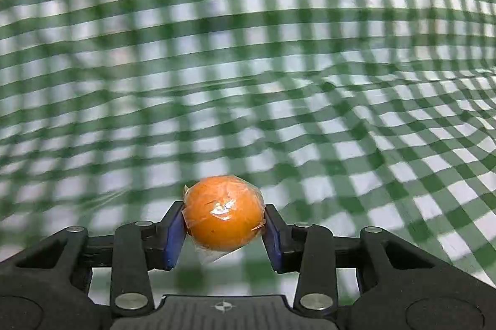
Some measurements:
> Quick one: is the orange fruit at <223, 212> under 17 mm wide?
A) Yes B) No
B
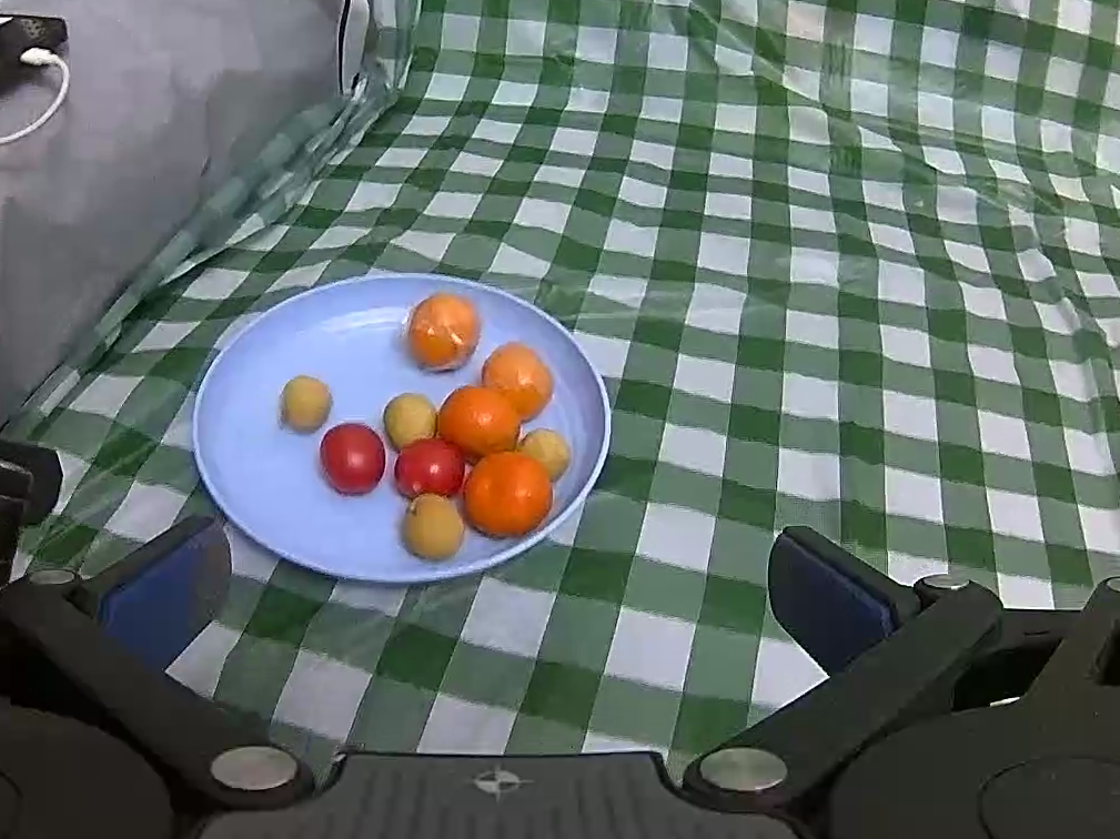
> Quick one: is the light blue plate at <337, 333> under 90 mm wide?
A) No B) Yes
A
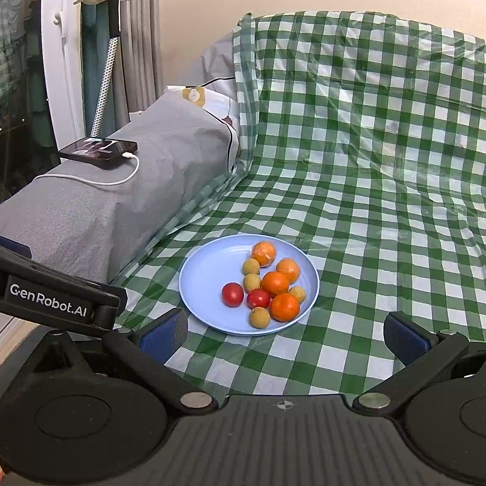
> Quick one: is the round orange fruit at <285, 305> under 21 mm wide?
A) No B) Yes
A
